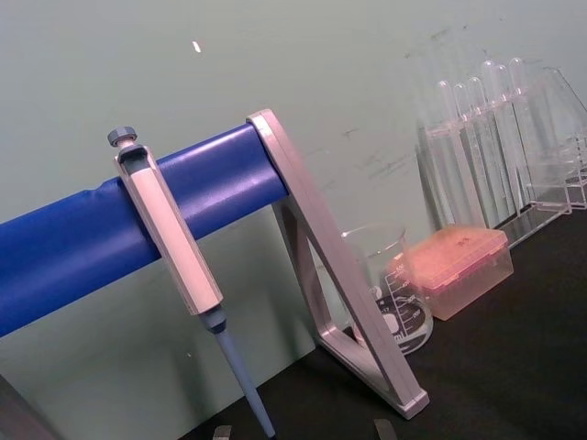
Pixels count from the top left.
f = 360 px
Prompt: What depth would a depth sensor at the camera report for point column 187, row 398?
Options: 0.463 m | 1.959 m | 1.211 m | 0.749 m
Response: 0.463 m

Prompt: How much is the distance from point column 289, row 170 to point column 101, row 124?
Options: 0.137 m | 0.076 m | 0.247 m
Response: 0.247 m

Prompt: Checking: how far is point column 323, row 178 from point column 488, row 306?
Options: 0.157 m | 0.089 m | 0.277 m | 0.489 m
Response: 0.277 m

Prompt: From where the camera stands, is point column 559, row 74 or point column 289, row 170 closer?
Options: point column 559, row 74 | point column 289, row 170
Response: point column 289, row 170

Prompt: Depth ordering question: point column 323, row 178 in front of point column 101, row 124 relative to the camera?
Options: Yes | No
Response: No

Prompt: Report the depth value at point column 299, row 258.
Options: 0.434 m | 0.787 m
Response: 0.434 m

